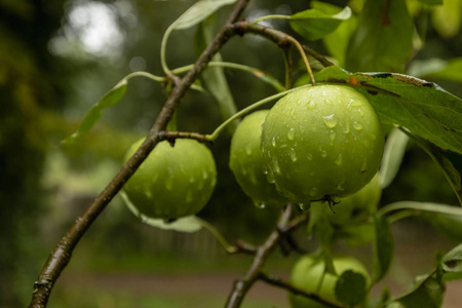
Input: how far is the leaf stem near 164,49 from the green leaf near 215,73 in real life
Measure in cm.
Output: Approx. 4 centimetres.
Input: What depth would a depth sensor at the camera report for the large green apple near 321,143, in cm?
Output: Approx. 31 centimetres.
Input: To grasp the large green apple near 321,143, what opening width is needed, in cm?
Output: Approx. 5 centimetres.
